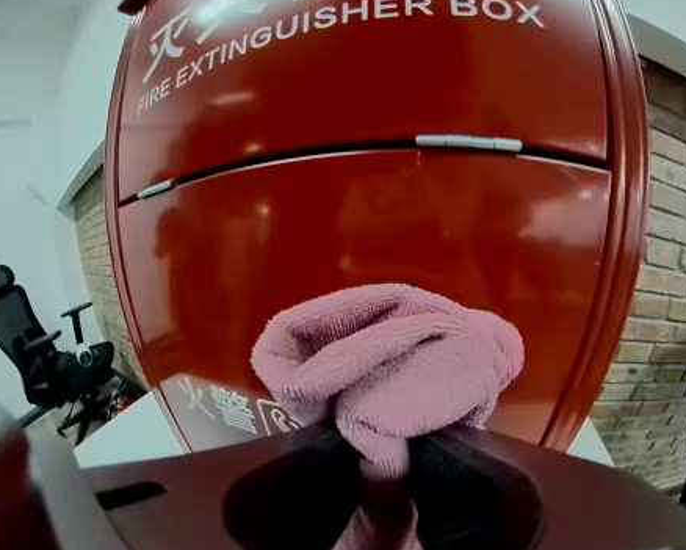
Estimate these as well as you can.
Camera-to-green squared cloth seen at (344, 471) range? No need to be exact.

no green squared cloth in view

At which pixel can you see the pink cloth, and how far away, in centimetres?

(390, 367), 8 centimeters

